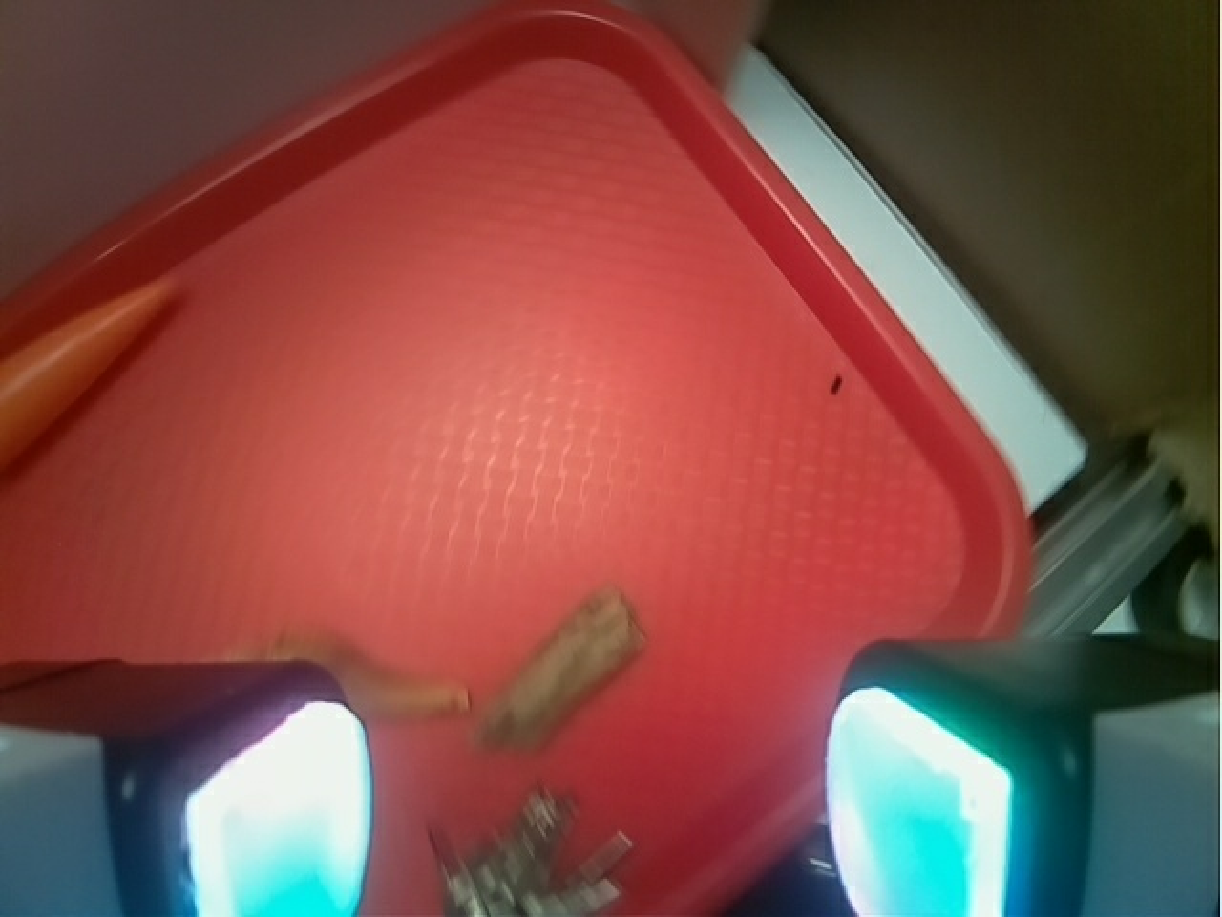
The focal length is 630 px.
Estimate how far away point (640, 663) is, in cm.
21.3
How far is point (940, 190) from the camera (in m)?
0.24
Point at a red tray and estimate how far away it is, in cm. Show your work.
Pixel: (516, 344)
Edge pixels: (195, 173), (762, 866)
Size in the image = √((762 - 195)² + (866 - 173)²) = 895 px
Physical size ≈ 30.4 cm
Depth = focal length × physical size / size in the image = 630 × 30.4 / 895 = 21.4 cm
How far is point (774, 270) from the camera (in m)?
0.24
